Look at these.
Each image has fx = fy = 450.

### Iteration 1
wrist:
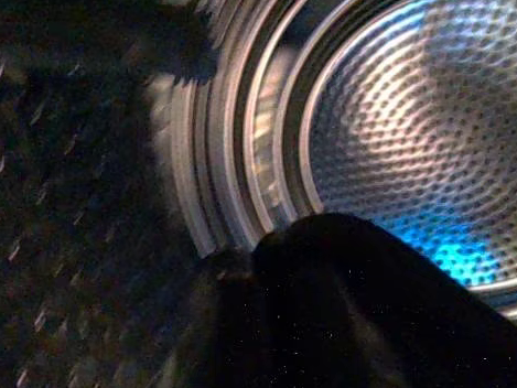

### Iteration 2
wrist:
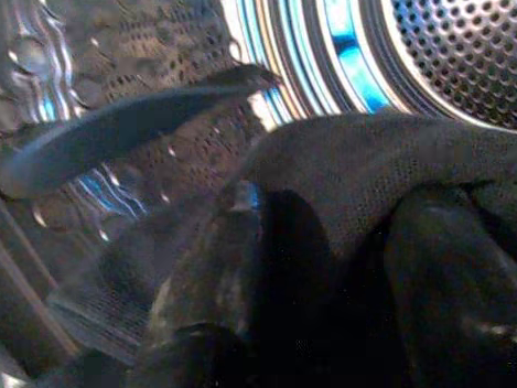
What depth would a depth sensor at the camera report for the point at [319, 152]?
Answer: Depth: 10.1 cm.
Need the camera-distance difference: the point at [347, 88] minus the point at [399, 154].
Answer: Roughly 41.9 cm farther from the camera.
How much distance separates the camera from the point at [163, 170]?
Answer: It's roughly 37.1 cm from the lens.
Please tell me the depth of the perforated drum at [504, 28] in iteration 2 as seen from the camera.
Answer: I'd say 42.9 cm.
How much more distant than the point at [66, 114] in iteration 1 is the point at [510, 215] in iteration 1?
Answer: By about 6.7 cm.
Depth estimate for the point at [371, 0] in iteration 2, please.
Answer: It's 47.2 cm away.
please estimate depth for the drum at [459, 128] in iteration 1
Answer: About 46.2 cm from the camera.
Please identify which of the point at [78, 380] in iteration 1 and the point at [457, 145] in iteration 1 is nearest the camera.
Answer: The point at [78, 380] in iteration 1 is closer to the camera.
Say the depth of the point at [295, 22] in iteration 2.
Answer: It's about 48.8 cm away.
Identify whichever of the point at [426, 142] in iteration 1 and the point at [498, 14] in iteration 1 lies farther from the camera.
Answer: The point at [426, 142] in iteration 1 is the more distant one.
